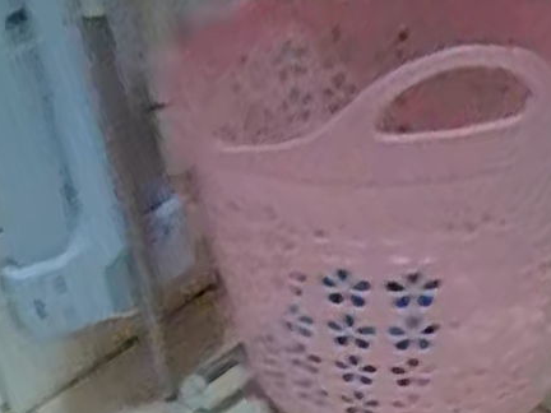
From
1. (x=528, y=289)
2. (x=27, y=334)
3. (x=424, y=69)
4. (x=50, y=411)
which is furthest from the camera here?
(x=50, y=411)

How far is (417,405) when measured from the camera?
0.739 m

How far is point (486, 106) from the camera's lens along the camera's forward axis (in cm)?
57.1

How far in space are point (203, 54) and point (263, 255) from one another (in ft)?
0.616

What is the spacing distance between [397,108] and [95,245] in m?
0.324

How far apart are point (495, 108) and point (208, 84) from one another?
318mm

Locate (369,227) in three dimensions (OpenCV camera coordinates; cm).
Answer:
(5.8, 1.3, 62.4)

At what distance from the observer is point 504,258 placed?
25.89 inches

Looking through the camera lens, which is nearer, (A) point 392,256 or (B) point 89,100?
(A) point 392,256

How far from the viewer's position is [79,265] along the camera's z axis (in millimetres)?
783

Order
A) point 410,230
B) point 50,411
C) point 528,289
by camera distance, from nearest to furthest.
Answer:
point 410,230 → point 528,289 → point 50,411

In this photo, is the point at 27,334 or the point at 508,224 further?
the point at 27,334

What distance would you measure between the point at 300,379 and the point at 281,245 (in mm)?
132

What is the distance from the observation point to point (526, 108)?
58.9 cm

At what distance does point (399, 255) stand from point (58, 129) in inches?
13.45

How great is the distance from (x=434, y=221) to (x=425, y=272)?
0.146 ft

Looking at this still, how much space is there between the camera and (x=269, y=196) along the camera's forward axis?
0.645 metres

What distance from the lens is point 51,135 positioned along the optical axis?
846mm

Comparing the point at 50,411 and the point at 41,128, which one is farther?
the point at 50,411

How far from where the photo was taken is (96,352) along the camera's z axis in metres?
0.992

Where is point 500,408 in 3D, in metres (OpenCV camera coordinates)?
(0.169, 0.152, 0.760)

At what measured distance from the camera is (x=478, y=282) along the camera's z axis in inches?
26.20

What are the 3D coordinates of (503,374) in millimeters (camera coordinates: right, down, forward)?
(164, 121, 731)
